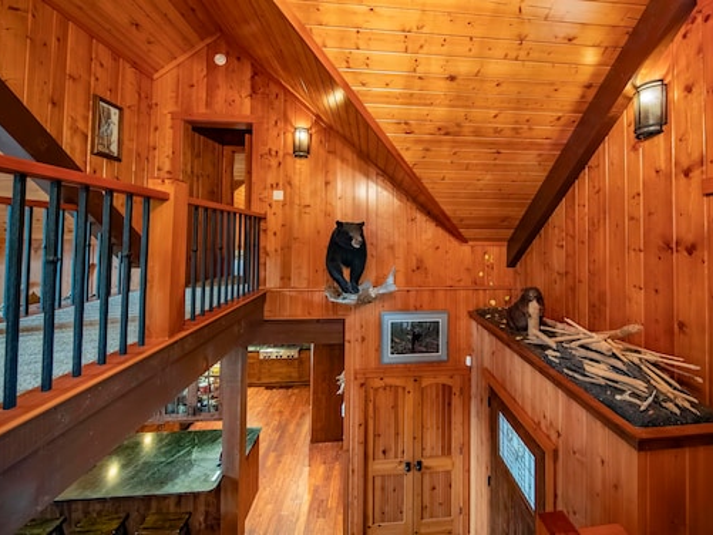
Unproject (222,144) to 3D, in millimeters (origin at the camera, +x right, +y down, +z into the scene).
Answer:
(-1741, -1652, 4688)

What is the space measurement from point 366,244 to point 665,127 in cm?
252

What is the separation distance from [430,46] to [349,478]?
12.4 ft

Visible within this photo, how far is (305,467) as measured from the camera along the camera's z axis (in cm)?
497

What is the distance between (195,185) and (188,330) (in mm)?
2725

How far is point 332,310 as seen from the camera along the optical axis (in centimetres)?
358

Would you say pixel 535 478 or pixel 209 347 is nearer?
pixel 535 478

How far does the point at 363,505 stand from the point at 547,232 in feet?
10.6

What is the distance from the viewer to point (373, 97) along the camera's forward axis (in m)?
2.03

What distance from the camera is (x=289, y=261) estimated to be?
3.60 meters

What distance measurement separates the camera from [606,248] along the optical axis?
6.33ft

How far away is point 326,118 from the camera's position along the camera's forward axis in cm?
327

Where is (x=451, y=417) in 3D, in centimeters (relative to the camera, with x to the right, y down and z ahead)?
(106, 163, 347)

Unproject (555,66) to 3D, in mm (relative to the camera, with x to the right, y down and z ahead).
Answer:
(1134, -1138, 1736)

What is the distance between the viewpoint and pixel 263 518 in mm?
4045

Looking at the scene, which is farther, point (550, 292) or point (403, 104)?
point (550, 292)

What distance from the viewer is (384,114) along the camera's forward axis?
83.6 inches

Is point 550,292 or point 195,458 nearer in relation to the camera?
point 550,292

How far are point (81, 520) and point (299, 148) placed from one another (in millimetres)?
4029

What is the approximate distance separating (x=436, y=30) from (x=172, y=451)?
15.5ft

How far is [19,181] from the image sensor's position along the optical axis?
41.1 inches

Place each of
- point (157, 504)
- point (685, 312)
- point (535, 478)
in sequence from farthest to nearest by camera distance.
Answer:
point (157, 504), point (535, 478), point (685, 312)

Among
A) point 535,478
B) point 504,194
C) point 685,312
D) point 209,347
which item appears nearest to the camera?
point 685,312
